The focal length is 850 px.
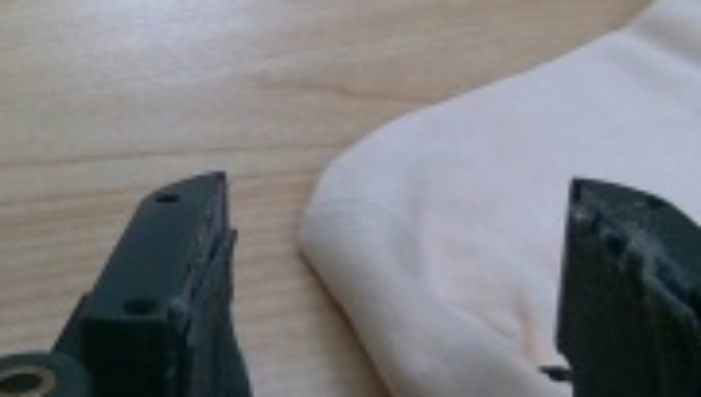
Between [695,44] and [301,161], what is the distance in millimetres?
96

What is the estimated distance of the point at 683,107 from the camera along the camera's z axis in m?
0.175

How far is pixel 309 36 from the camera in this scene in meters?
0.167

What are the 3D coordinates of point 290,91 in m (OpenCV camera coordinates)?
(-0.011, -0.020, 0.158)

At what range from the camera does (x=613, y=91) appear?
0.571ft

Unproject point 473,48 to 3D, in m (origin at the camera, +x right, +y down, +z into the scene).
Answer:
(0.025, -0.030, 0.175)

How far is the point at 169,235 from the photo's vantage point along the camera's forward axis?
8.5 centimetres

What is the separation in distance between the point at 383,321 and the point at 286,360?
16 mm

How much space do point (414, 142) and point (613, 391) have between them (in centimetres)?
7.3

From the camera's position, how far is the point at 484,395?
0.121 m

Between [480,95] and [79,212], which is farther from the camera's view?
[480,95]

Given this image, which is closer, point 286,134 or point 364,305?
point 364,305

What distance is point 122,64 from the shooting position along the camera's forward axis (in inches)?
6.01

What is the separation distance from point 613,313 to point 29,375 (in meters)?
0.058

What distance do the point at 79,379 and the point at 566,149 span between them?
0.378ft

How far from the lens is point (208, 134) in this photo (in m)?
0.147

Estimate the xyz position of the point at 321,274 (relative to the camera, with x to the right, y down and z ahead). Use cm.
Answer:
(-0.5, 1.2, 13.5)

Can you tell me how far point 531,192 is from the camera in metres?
0.154

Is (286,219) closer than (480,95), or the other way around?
(286,219)

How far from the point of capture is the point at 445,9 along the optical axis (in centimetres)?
18.1
